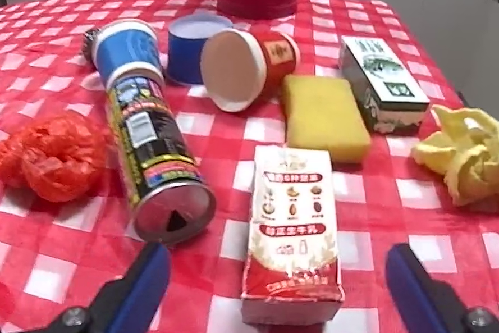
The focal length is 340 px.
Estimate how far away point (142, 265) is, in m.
0.089
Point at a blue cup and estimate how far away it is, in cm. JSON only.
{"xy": [189, 32], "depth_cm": 32.4}
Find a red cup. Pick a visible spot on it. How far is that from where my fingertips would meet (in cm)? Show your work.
Where the fingertips would meet: pixel (273, 246), depth: about 13.1 cm
Red cup: pixel (245, 67), depth: about 28.1 cm
Ahead = object depth - fingertip depth = 28.1 - 13.1 = 15.0 cm
Right of the fingertips: about -2.4 cm
Down from the fingertips: about -11.0 cm
Distance = sqrt(ahead^2 + right^2 + down^2) = sqrt(15.0^2 + (-2.4)^2 + (-11.0)^2) = 18.8 cm
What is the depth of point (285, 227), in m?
0.189
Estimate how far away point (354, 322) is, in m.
0.180
